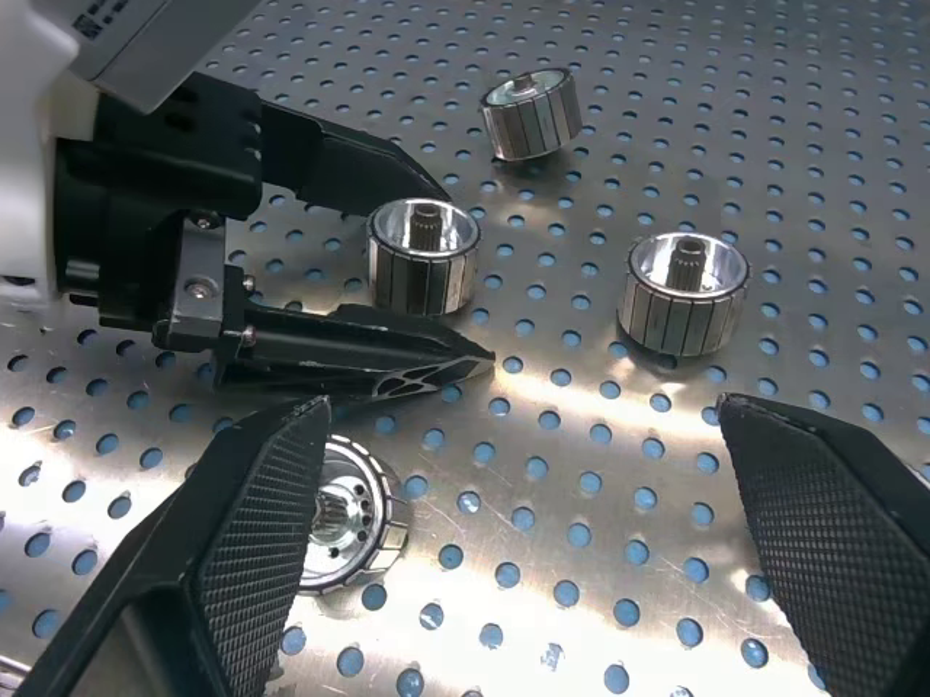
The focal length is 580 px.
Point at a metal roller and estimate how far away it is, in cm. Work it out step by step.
Location: (686, 276)
Endpoints: (672, 353), (694, 234)
Size in pixels = sqrt((694 - 672)^2 + (353 - 234)^2) = 121 px
Actual size ≈ 3.8 cm
Distance = focal length * actual size / size in pixels = 580 * 3.8 / 121 = 18.2 cm
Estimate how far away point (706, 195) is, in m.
0.237
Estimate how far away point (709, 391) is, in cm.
18.4
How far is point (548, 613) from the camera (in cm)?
14.8
